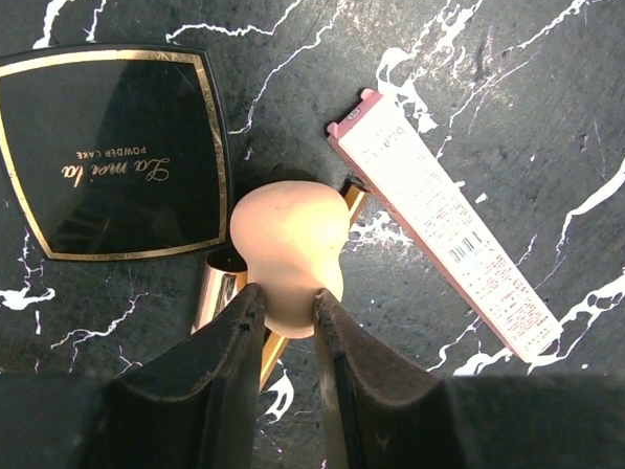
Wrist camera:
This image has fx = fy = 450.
**Compute the depth of the point at (386, 153) in camera coordinates. Report lengths in millimetres.**
146 mm.

**Work out whether the point at (522, 270) or the point at (46, 52) is the more distant one.**
The point at (522, 270).

**camera to the point at (159, 156) distance pls
Report lengths in millimetres.**
132 mm.

**How far into the scene is the point at (186, 130), counting from the camera in millimetres?**
130 mm.

**Of the point at (64, 154) and the point at (566, 217), which one is farther from the camera?**
The point at (566, 217).

